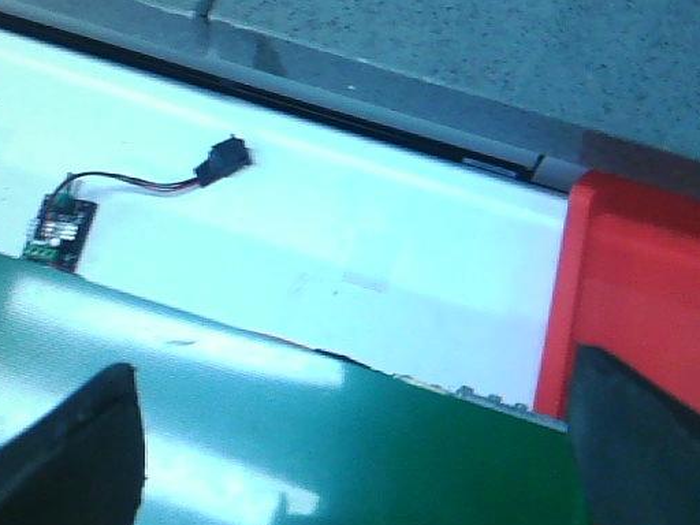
Prompt: If I'm looking through this camera, how far away is pixel (540, 167)?
Response: approx. 0.464 m

Prompt: Depth reading at the red tray seen at (673, 308)?
Response: approx. 0.438 m

Prompt: Pixel (681, 245) closer than 0.58 m to the lens? (yes/no)
Response: yes

Prompt: Taking 0.26 m as the threshold, is pixel (279, 115) beyond it from the camera? (yes/no)
Response: yes

